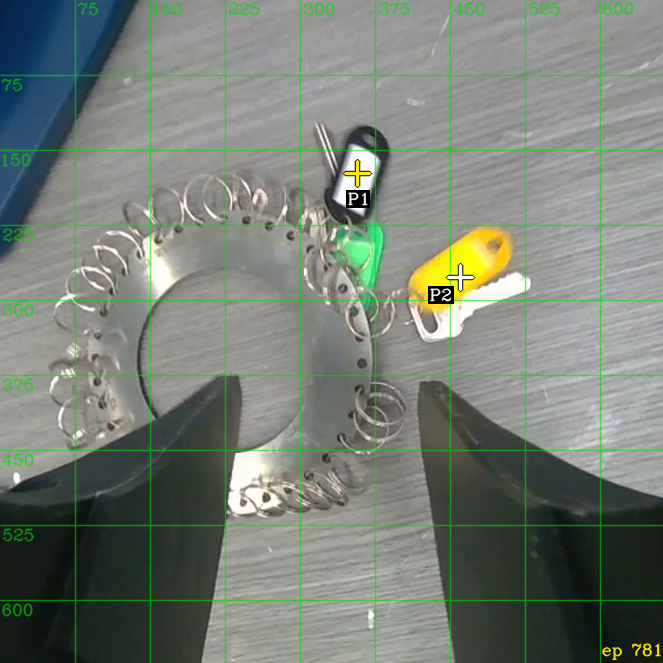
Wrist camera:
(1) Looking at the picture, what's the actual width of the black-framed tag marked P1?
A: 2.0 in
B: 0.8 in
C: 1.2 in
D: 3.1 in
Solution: B
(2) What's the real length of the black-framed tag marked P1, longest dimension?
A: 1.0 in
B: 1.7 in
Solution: B
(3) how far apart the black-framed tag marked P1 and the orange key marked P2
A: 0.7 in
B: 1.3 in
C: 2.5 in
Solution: C
